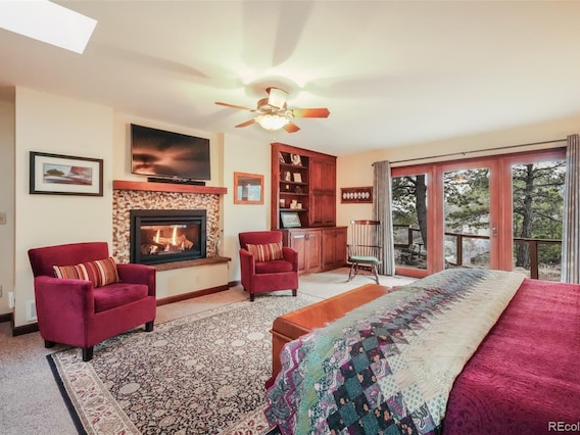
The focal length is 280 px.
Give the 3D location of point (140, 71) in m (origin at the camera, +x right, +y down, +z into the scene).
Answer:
(-1.36, -1.32, 2.53)

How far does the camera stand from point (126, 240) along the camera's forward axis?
12.2ft

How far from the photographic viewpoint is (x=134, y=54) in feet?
7.38

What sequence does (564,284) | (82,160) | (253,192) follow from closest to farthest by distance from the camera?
1. (564,284)
2. (82,160)
3. (253,192)

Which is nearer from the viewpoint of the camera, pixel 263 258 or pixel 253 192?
pixel 263 258

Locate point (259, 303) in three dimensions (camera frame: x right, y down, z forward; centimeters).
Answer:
(-40, 115, 372)

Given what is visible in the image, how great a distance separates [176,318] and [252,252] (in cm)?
136

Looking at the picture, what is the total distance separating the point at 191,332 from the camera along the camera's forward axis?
9.18 ft

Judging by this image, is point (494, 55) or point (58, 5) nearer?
point (58, 5)

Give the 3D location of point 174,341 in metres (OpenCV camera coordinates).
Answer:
(-1.08, 1.16, 2.60)

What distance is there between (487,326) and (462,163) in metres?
4.22

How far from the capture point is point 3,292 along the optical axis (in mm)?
3161

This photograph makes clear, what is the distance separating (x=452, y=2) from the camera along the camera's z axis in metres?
1.70

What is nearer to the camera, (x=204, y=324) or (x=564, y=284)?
(x=564, y=284)

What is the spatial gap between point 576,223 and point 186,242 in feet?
17.4

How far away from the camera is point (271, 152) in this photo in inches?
207

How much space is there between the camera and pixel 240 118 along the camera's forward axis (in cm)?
382

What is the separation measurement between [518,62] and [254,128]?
3131mm

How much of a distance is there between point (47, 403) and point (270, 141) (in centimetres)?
441

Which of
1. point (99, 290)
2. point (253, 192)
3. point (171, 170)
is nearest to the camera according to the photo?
point (99, 290)

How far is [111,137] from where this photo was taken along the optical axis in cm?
343

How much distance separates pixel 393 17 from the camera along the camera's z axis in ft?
6.01

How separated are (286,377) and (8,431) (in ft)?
5.42
